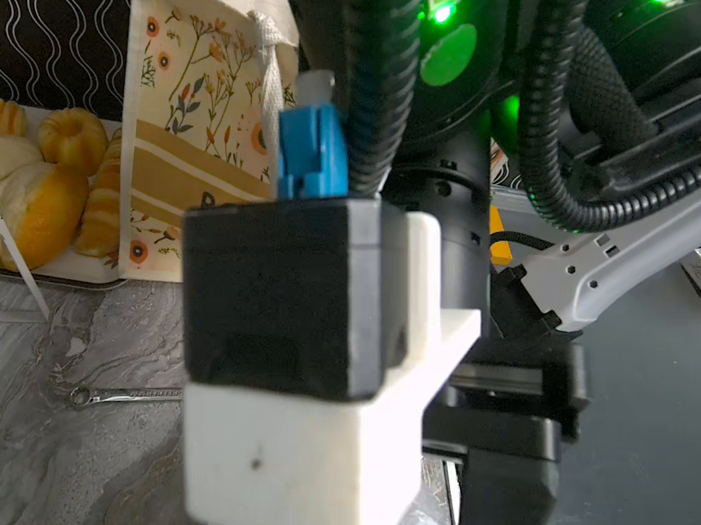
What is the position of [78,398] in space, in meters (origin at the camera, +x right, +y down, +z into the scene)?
(-0.272, 0.127, 0.388)

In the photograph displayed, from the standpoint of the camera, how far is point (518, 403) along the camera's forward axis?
0.13 metres

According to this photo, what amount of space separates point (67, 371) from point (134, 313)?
0.09 meters

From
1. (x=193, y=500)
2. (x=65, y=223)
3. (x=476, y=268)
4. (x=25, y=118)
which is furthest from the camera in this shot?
(x=25, y=118)

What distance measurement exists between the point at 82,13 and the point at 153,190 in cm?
28.5

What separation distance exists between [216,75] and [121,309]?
274mm

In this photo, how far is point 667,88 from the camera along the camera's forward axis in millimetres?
168

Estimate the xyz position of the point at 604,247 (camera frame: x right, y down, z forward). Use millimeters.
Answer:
(191, -9, 398)

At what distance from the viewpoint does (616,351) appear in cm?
63.6

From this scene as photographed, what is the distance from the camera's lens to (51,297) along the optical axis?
43.3 cm

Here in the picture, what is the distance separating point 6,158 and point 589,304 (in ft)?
2.01

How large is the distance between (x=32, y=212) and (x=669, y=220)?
0.57 metres

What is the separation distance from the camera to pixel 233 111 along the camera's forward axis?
1.100 ft

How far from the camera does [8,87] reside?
56.0 cm

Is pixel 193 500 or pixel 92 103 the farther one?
pixel 92 103

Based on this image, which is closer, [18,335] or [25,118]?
[18,335]

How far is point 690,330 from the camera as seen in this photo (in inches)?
27.47

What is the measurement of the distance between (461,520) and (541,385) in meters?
0.04

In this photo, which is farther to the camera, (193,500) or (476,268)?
(476,268)

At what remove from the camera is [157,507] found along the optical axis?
0.36m

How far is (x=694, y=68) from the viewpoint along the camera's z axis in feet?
0.55

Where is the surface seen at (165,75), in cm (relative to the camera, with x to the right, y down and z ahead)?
(-14.5, -13.6, 32.6)

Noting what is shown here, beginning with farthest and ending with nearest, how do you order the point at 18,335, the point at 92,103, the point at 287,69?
the point at 92,103 > the point at 18,335 > the point at 287,69
